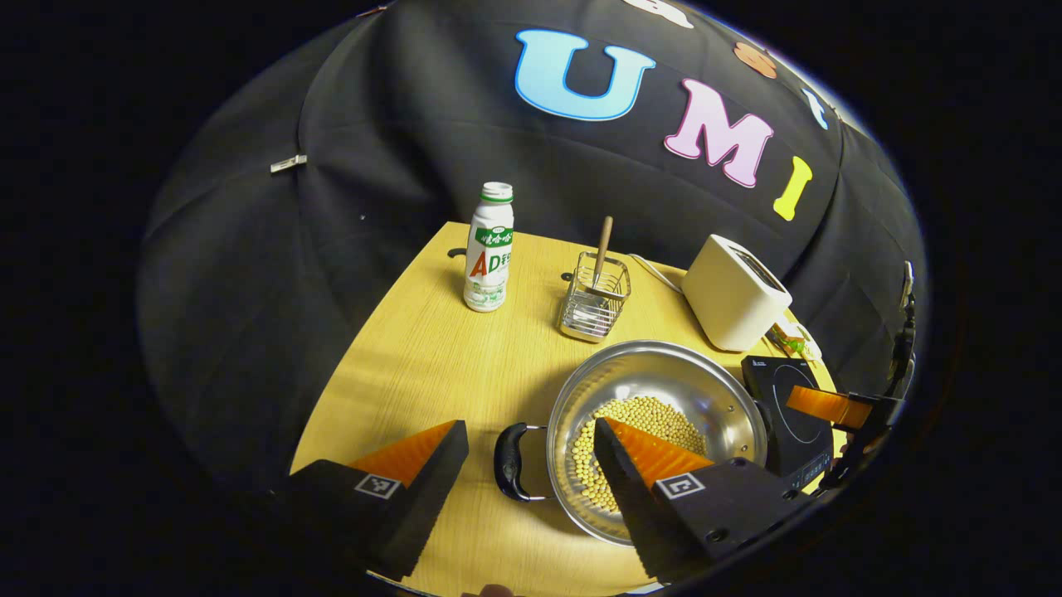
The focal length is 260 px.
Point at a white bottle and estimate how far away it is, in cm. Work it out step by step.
Pixel: (488, 254)
Endpoints: (467, 244), (511, 249)
Apparent span = sqrt((511 - 467)^2 + (249 - 244)^2) = 44 px
Real span ≈ 5.5 cm
Depth = focal length * real span / apparent span = 260 * 5.5 / 44 = 32.5 cm
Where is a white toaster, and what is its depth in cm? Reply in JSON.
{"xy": [735, 293], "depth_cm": 36.7}
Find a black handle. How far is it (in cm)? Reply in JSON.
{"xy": [514, 487], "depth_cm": 16.0}
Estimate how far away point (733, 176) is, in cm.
50.2
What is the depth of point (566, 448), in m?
0.23
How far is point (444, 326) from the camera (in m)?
0.34
